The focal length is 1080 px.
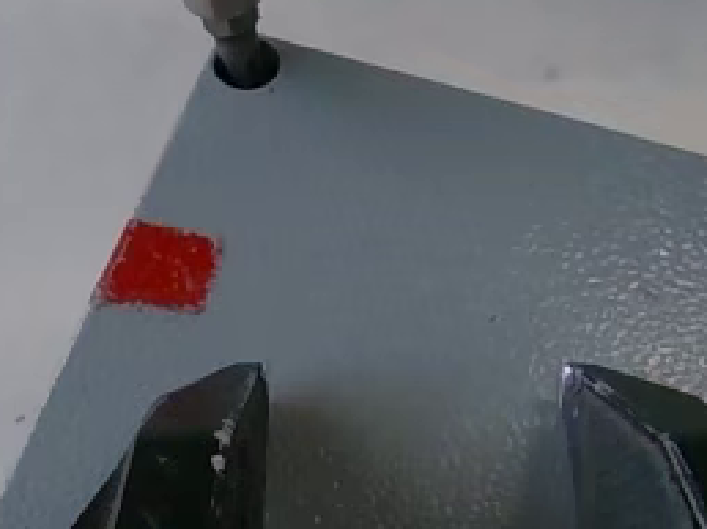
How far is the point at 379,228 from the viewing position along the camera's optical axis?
0.111 meters

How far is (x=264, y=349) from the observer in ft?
0.344

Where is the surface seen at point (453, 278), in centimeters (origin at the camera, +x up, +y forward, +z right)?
(-0.1, 10.8, 1.0)

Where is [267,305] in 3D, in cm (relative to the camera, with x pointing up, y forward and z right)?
(-0.4, 10.7, -0.9)

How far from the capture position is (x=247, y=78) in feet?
0.379

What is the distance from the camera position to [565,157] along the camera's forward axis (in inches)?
4.54

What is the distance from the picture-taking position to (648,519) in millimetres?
78

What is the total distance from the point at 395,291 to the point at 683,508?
0.138 feet

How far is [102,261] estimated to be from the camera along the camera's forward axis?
17.4 centimetres

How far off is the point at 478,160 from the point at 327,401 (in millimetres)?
31

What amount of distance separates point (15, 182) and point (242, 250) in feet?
0.281

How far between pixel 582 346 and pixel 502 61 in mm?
103

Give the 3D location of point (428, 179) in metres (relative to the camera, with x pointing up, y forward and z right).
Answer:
(0.009, 0.113, 0.008)

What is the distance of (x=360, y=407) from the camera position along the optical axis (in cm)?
10.2

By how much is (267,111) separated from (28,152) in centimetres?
8.3

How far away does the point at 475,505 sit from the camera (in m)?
0.098

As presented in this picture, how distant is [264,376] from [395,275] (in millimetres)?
20

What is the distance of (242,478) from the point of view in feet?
0.262
